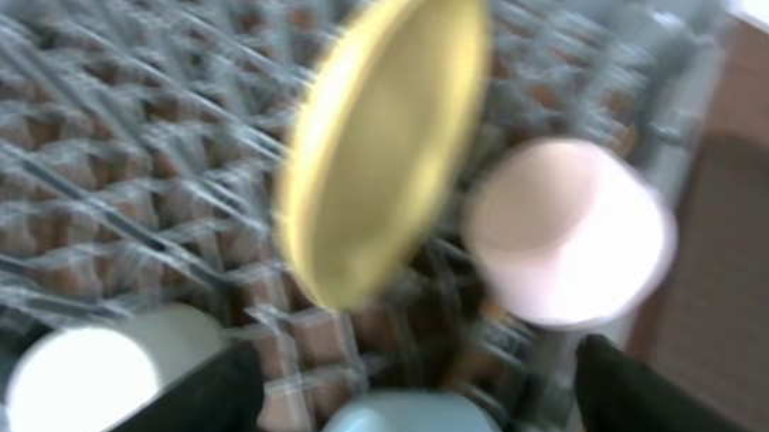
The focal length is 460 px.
Measured against the grey dish rack located at (132,71), does the white cup located at (570,224) sit left or right in the frame? Answer in JSON. Answer: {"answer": "right"}
Does the white cup located at (570,224) measure wider than 5cm? Answer in JSON. Answer: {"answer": true}
Which way does the grey dish rack located at (132,71) have to go in the picture to reach the white cup located at (570,224)? Up or down? Answer in JSON. Answer: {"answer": "down"}
